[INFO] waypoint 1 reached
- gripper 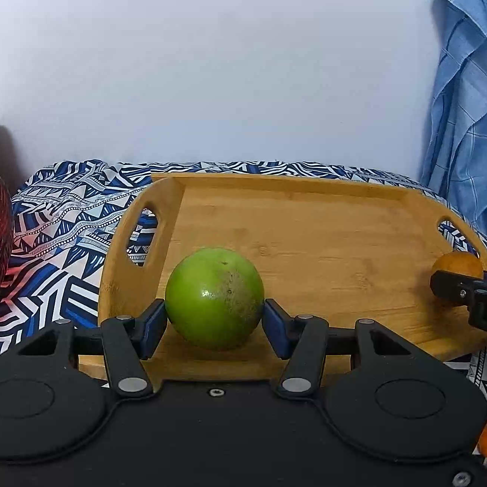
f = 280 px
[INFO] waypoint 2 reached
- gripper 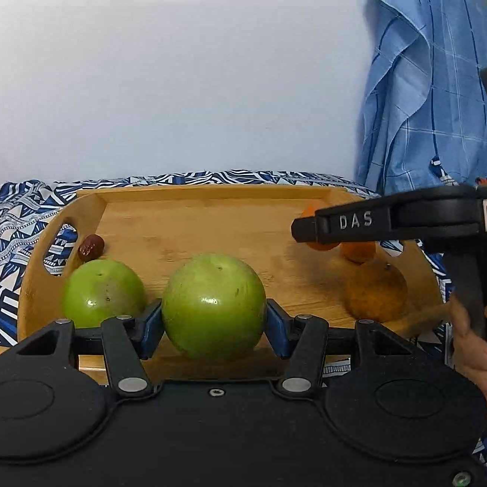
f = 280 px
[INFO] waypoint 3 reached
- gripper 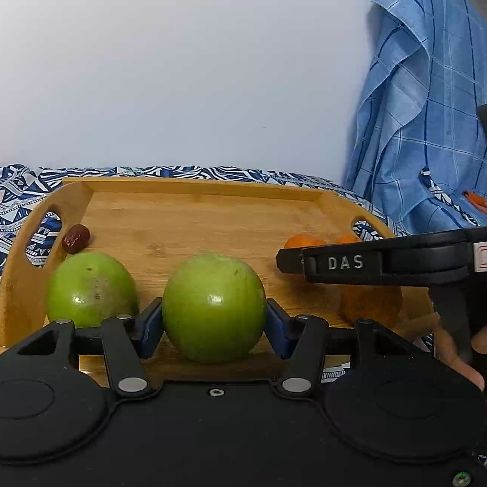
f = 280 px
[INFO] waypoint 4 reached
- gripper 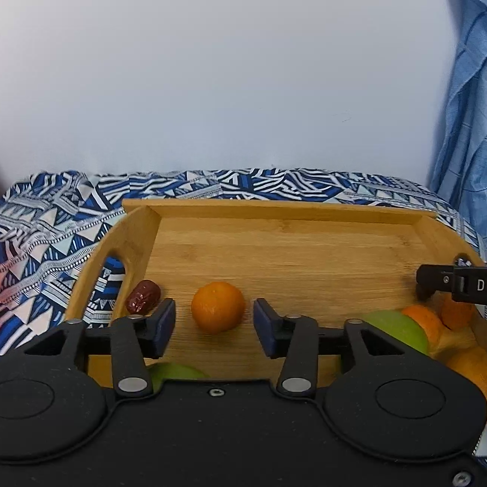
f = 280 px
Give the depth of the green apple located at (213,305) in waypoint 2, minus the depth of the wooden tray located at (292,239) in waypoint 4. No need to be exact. -0.15 meters.
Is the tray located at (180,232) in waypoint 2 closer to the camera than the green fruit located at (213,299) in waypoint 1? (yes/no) No.
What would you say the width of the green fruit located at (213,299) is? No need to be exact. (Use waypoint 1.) ~0.05 meters.
